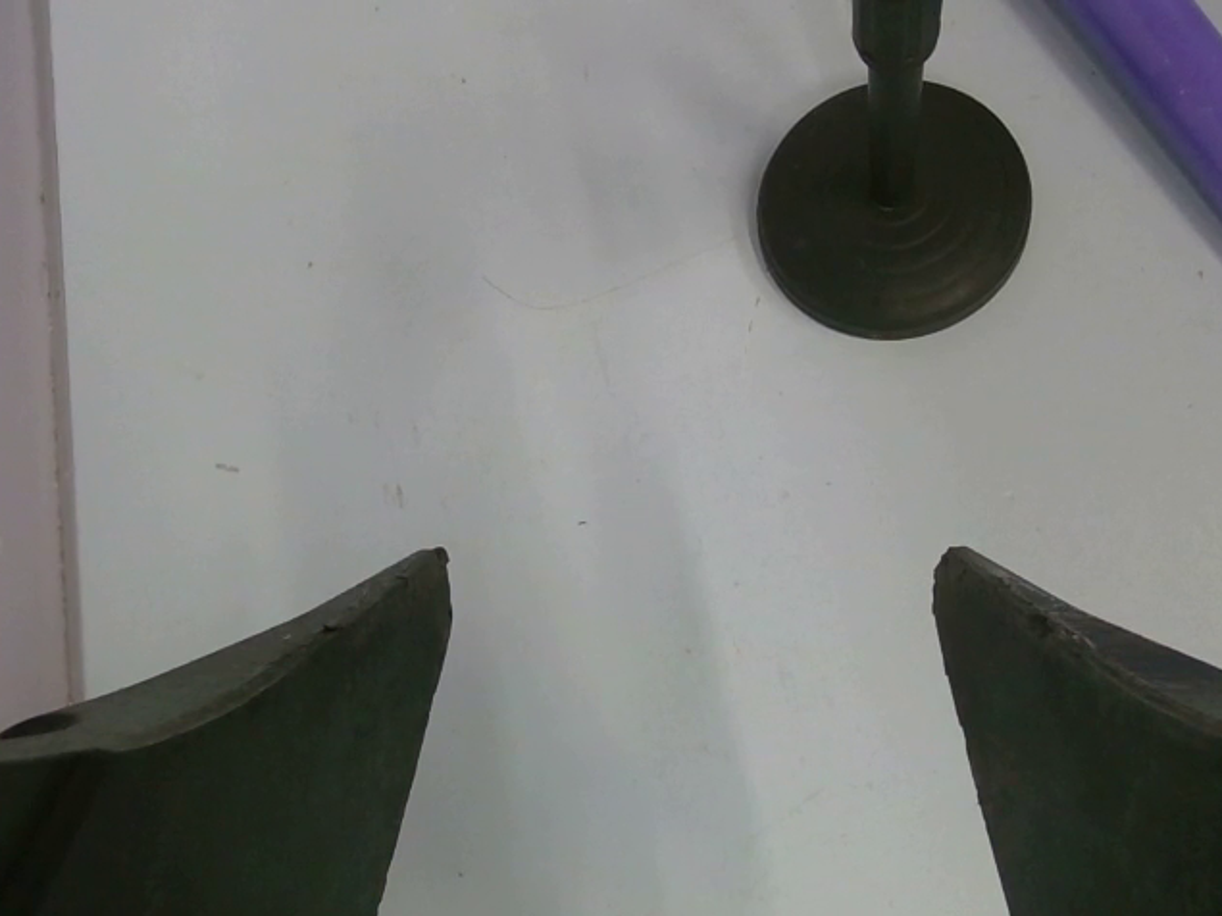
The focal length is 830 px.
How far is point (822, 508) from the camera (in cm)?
32.8
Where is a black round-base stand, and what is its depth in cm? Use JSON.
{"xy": [895, 178], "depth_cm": 30.6}
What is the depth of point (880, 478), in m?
0.326
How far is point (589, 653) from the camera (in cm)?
33.7
